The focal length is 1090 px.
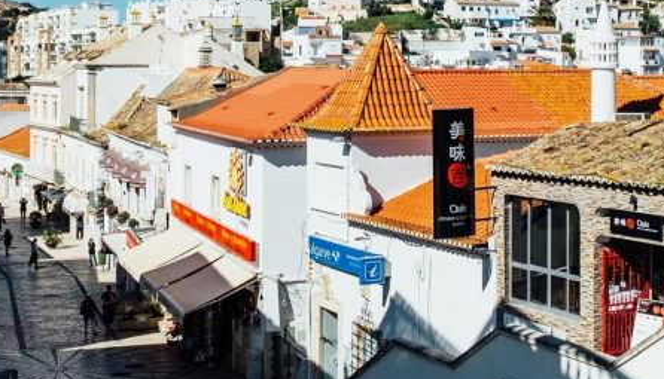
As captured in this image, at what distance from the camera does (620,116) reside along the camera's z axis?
25465 millimetres

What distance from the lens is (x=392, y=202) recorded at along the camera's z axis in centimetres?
2472

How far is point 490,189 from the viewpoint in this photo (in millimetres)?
20892

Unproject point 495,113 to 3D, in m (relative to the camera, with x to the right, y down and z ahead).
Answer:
(4.05, -1.88, 26.87)

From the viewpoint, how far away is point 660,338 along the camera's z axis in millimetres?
13211

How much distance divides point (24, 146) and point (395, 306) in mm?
55375

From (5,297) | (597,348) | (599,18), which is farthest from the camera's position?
(5,297)

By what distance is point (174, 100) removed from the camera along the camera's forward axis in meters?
44.3

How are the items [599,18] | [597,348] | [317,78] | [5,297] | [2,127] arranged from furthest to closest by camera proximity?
[2,127] → [5,297] → [317,78] → [599,18] → [597,348]

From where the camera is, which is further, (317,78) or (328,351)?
(317,78)

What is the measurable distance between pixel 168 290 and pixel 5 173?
4786 cm

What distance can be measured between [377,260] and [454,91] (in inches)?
254

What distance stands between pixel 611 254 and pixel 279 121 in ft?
44.5

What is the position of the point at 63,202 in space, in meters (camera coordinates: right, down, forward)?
(-15.15, 0.73, 62.66)

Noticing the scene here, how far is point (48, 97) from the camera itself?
6633 cm

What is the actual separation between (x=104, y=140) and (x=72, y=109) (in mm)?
10905

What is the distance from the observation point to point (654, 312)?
689 inches

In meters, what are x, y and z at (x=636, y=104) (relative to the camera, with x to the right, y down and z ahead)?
(7.78, -2.17, 27.49)

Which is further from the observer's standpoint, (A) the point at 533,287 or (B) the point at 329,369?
(B) the point at 329,369

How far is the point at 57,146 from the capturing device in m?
62.8

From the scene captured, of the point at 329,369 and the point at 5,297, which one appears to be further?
the point at 5,297

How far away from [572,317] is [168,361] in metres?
17.0

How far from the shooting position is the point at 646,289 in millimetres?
18004
